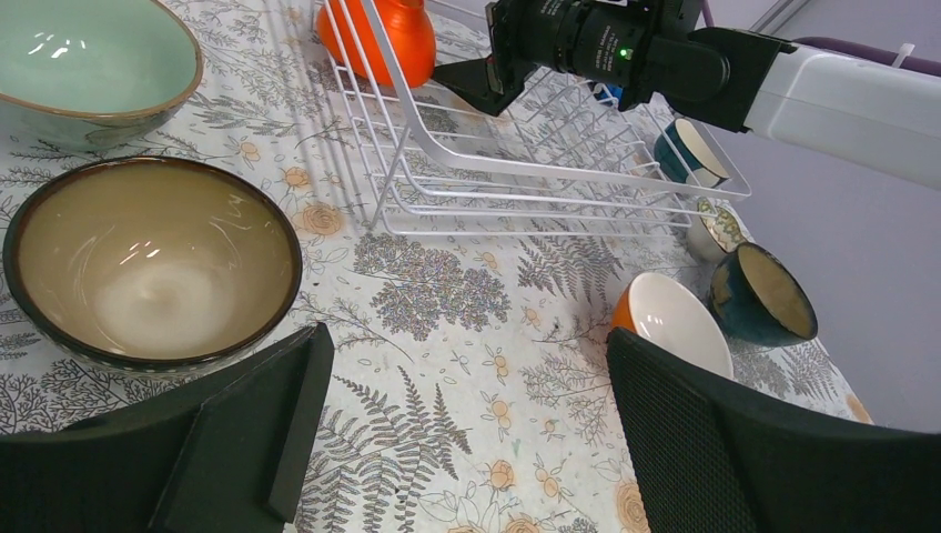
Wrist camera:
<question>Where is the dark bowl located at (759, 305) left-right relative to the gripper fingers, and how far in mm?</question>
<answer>295 millimeters right.</answer>
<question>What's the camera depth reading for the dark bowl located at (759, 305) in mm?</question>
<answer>Approx. 484 millimeters.</answer>
